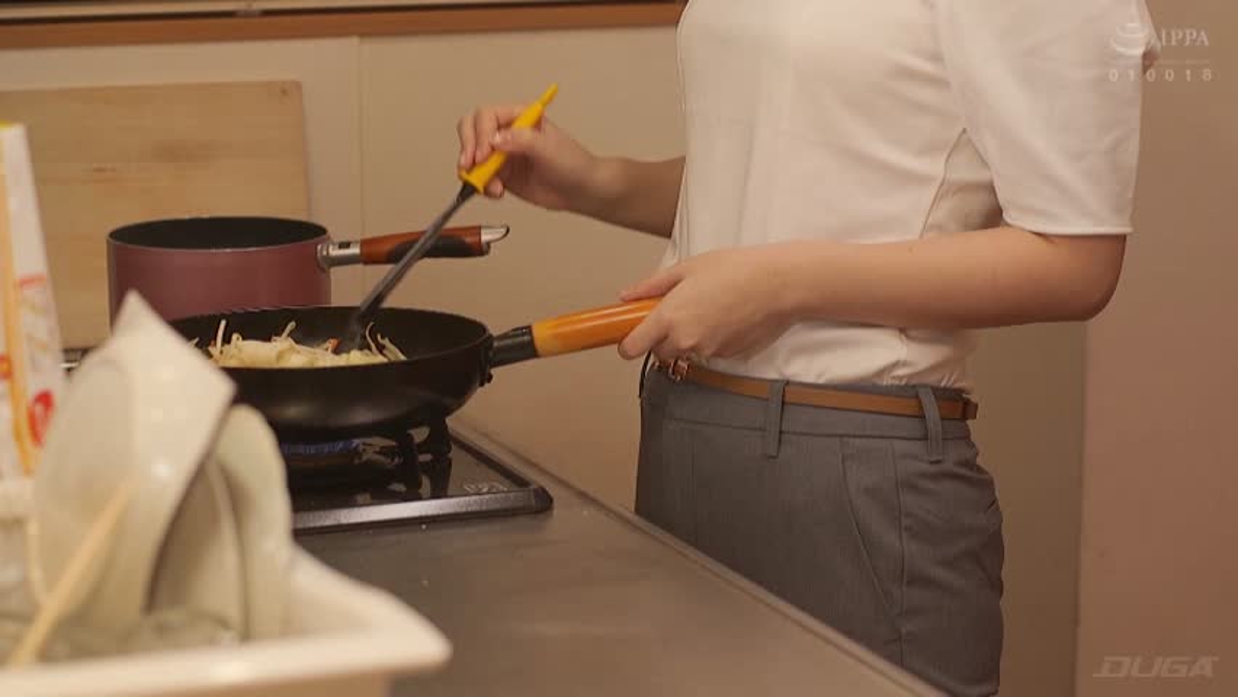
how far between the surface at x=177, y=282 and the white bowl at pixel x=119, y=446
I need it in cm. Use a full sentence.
The 3D distance between the surface at x=177, y=282 and the white bowl at pixel x=119, y=446 comes to 94.1cm.
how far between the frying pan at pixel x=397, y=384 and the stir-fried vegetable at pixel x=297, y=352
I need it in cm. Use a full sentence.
The 3D distance between the frying pan at pixel x=397, y=384 and the stir-fried vegetable at pixel x=297, y=352 comes to 15.2cm.
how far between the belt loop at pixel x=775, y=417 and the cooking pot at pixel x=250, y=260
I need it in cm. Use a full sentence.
The 3D distance between the belt loop at pixel x=775, y=417 and the cooking pot at pixel x=250, y=260 comes to 47.9cm.
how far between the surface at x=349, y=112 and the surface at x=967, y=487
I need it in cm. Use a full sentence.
The 3D distance between the surface at x=349, y=112 and the surface at x=967, y=487 comes to 109.1cm.
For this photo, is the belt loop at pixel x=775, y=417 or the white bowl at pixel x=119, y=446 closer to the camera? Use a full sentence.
Weighing the belt loop at pixel x=775, y=417 against the white bowl at pixel x=119, y=446 for camera distance, the nearer is the white bowl.
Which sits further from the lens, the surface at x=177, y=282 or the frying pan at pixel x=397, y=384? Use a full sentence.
Between the frying pan at pixel x=397, y=384 and the surface at x=177, y=282, the one lying at greater depth is the surface at x=177, y=282.
